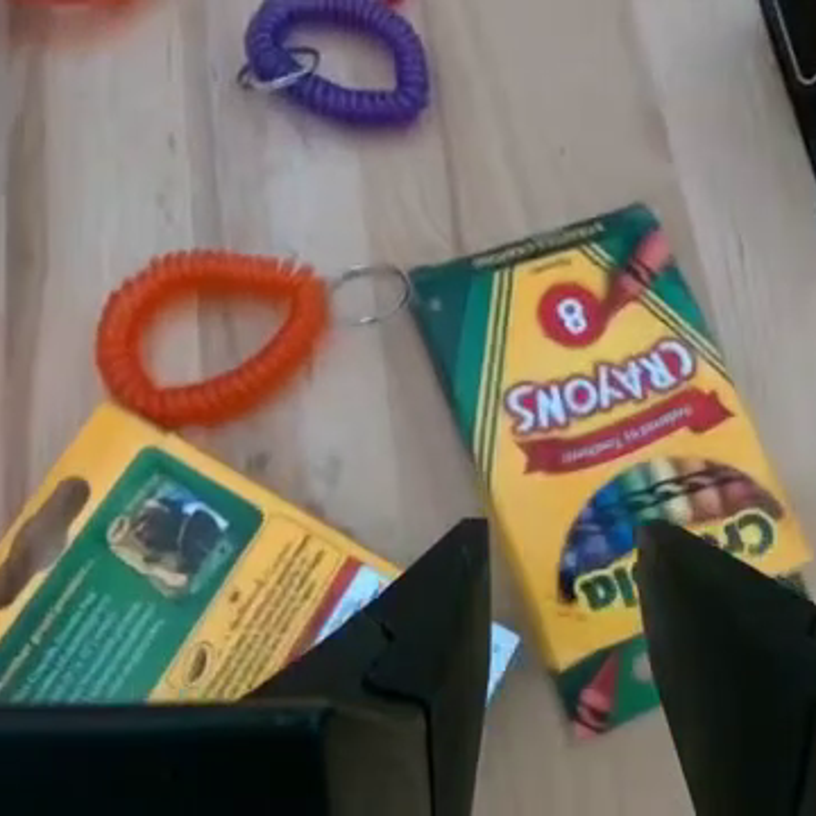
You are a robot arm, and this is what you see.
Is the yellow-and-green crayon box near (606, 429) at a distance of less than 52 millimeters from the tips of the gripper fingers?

nope

